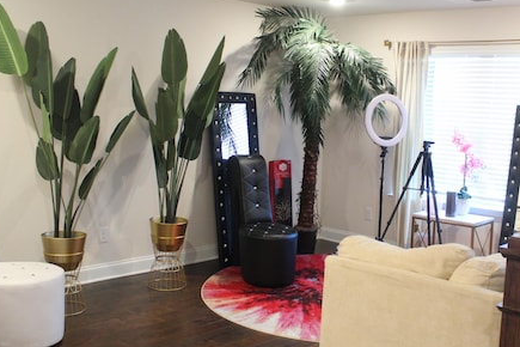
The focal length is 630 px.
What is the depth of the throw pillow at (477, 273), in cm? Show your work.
Edges: (448, 280), (504, 279)
True size ≈ 23.0 cm
Size in the image = √((504 − 448)² + (280 − 279)²) = 56 px
Distance from the camera = focal length × true size ÷ size in the image = 630 × 23.0 ÷ 56 = 258.8 cm
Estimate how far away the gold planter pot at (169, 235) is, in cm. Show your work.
Edges: (150, 227), (187, 227)
True size ≈ 29.4 cm
Size in the image = 187 − 150 = 37 px
Distance from the camera = focal length × true size ÷ size in the image = 630 × 29.4 ÷ 37 = 500.6 cm
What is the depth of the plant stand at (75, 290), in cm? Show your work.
Edges: (76, 267), (77, 315)
True size ≈ 34.7 cm
Size in the image = √((77 − 76)² + (315 − 267)²) = 48 px
Distance from the camera = focal length × true size ÷ size in the image = 630 × 34.7 ÷ 48 = 455.4 cm
